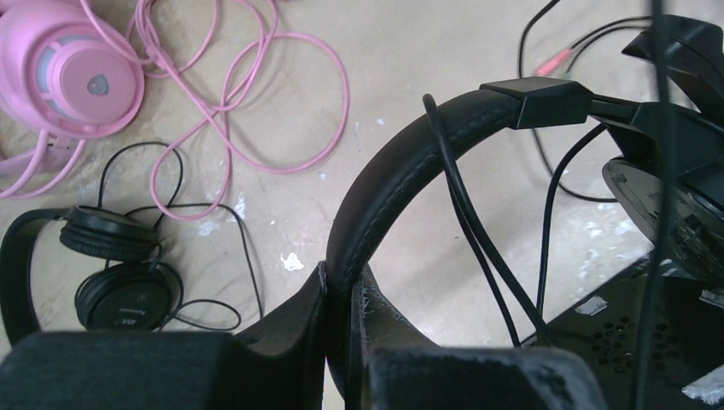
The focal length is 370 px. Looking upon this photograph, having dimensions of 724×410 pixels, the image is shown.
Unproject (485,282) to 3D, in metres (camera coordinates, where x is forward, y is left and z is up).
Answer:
(0.325, -0.104, -0.065)

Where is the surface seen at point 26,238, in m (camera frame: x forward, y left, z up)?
(0.354, 0.332, -0.029)

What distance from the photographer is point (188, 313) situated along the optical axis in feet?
1.158

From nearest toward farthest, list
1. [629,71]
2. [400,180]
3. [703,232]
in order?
[400,180] < [703,232] < [629,71]

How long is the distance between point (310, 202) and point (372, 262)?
8.0cm

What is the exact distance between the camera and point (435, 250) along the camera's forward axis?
328mm

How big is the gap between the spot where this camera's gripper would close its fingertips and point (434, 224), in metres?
0.192

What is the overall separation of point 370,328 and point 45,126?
0.330 metres

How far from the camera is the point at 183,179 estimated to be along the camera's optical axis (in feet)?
1.146

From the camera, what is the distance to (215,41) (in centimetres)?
34.2

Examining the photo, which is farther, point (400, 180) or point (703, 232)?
point (703, 232)

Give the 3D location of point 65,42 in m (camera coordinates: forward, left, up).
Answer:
(0.269, 0.224, 0.123)

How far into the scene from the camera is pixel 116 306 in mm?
302

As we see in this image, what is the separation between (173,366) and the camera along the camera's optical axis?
3.2cm

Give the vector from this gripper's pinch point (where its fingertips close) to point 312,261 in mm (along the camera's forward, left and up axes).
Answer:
(191, 44, -24)

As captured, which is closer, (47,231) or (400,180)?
(400,180)

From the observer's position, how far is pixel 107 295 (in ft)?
0.962

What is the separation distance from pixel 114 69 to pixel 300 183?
177mm

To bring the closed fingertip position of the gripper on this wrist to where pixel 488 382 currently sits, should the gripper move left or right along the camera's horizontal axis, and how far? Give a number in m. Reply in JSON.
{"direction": "right", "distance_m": 0.018}

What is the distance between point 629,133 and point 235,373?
143 mm

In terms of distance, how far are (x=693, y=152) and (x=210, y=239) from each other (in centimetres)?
34.8

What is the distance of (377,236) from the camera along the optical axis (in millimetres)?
107

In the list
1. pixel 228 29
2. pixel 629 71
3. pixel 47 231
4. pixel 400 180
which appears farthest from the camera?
pixel 47 231

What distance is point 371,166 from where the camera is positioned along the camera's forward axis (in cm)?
11.8

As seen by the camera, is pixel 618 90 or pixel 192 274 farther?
pixel 192 274

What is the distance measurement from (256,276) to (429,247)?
0.538 ft

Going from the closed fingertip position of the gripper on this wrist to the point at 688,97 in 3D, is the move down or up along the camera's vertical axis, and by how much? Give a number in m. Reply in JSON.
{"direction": "up", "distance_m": 0.059}
